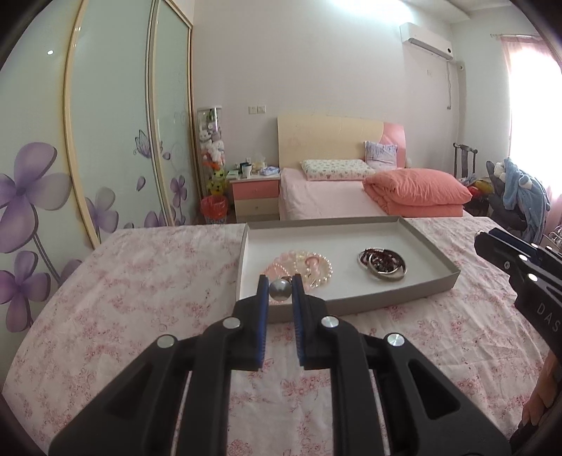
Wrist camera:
depth of the small round silver-grey bead @ (280, 292)
(in cm)
=> 12.4
The pink floral-print bedspread @ (141, 281) nearer to the lens than the shallow grey cardboard tray @ (434, 286)? Yes or no?
=> No.
Using depth, how far is the point at (136, 323) from the pink floral-print bedspread @ (141, 281) in cm?
=> 9.8
Which is the closer of the two, the point at (241, 402) or the point at (164, 279)?
=> point at (241, 402)
Can you see whether the point at (146, 292) or the point at (159, 259) is farther from the camera?
=> point at (159, 259)
Looking at this photo, what's the depth of the point at (136, 323) in cm?
=> 22.2
How far does the point at (365, 300) lie from the point of view of this shot in cm?
=> 23.2
what depth is the point at (132, 199) at
(in cm)
=> 106.0
